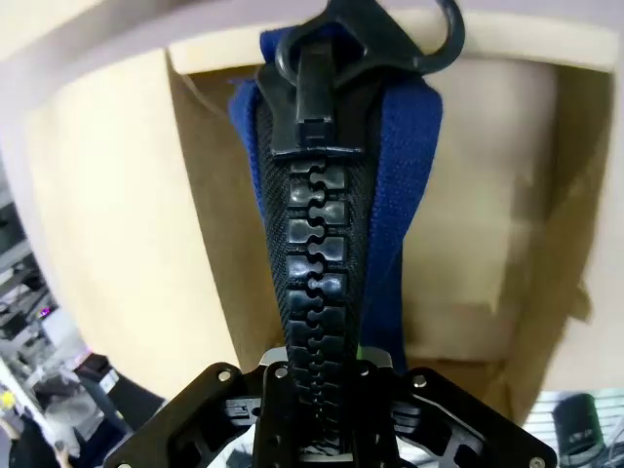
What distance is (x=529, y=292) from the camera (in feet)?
0.702

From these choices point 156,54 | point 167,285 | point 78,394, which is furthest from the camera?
point 78,394

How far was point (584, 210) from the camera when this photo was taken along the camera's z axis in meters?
0.136

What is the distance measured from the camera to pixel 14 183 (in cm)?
33.9

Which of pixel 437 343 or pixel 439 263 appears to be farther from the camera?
pixel 437 343

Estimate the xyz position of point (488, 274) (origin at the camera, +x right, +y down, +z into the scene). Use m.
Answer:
(0.122, 0.022, 0.222)

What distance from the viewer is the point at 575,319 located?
143mm

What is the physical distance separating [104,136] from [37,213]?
293 millimetres

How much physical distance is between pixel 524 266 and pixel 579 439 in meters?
0.398

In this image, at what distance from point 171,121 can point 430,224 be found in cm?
16.4

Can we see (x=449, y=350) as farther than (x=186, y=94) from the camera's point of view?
Yes

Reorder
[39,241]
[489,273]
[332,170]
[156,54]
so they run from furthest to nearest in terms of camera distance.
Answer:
[39,241], [489,273], [156,54], [332,170]

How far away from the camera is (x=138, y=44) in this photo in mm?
215

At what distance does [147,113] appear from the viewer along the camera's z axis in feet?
0.476

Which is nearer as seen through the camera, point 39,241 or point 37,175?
point 37,175

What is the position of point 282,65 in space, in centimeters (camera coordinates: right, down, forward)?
(-0.7, -4.3, 7.9)

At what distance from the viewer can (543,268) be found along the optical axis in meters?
0.192

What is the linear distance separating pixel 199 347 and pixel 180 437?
129 millimetres

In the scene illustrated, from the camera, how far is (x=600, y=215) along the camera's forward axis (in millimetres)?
122

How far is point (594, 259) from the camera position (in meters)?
0.129

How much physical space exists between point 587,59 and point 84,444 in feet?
9.343

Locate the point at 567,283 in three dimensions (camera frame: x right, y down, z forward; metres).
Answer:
(0.135, 0.022, 0.152)

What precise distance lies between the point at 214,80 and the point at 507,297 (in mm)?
232
